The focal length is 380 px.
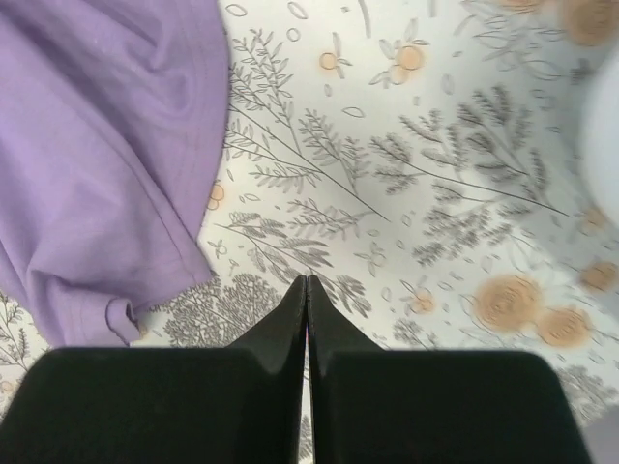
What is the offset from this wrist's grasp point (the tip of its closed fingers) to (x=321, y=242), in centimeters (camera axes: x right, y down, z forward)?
(0.9, -1.6, 8.3)

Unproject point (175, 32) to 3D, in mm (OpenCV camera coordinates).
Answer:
(-71, -109, 200)

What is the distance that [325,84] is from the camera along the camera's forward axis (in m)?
0.203

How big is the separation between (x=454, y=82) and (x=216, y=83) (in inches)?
5.02

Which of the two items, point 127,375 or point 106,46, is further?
point 106,46

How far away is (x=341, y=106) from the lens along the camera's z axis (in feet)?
0.677

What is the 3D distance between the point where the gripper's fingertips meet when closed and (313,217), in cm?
8.4

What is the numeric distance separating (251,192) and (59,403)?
7.82 inches

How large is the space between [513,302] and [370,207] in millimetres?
109

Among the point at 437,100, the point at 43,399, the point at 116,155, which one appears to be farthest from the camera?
the point at 116,155

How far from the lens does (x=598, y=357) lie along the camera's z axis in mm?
243

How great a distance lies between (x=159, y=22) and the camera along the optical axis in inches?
7.85

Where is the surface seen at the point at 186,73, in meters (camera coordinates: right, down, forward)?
(-0.068, -0.089, 0.207)

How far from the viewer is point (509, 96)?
19.8 cm

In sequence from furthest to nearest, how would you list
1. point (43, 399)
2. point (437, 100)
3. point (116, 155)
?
1. point (116, 155)
2. point (437, 100)
3. point (43, 399)

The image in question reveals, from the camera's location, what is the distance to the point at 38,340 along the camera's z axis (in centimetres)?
27.2

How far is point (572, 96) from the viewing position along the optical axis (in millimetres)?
196

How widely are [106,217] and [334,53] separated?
16.8cm

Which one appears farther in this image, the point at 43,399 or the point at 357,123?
the point at 357,123

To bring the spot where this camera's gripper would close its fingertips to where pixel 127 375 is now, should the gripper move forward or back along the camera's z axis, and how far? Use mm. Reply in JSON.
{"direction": "back", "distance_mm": 116}

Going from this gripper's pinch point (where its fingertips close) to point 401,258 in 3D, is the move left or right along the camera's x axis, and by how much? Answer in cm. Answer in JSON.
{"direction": "right", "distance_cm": 5.7}

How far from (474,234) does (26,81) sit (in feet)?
0.896

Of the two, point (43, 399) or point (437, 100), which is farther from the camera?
point (437, 100)

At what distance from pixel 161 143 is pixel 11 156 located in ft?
0.317

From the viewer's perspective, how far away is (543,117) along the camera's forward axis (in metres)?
0.200

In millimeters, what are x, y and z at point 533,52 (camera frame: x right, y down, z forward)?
(114, -93, 191)

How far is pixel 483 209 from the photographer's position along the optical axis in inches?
8.59
